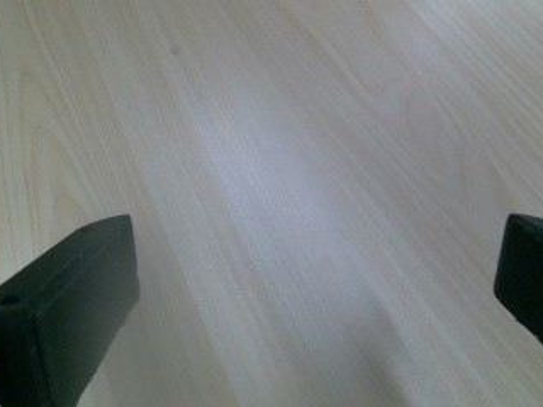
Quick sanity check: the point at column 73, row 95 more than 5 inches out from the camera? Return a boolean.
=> True
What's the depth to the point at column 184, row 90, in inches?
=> 7.7
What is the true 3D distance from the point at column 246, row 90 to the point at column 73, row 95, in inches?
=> 3.6
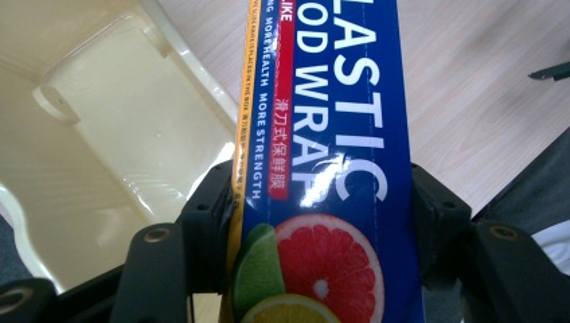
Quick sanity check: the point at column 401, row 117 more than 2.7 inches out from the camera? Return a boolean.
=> True
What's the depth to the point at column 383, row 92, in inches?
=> 3.9
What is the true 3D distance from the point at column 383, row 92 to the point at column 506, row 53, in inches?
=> 15.3
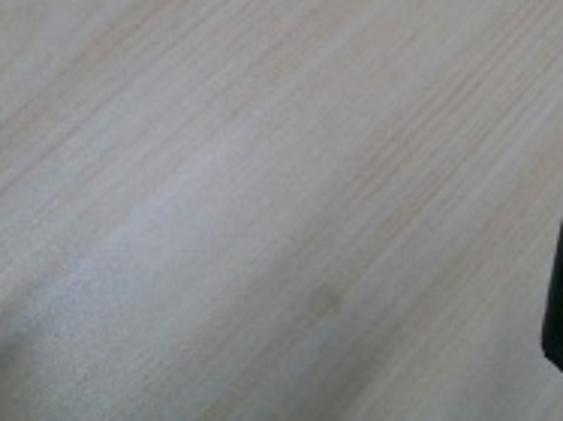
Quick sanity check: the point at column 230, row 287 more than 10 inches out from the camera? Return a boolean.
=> False
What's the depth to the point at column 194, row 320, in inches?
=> 4.7
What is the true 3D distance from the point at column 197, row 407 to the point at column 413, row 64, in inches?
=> 3.6
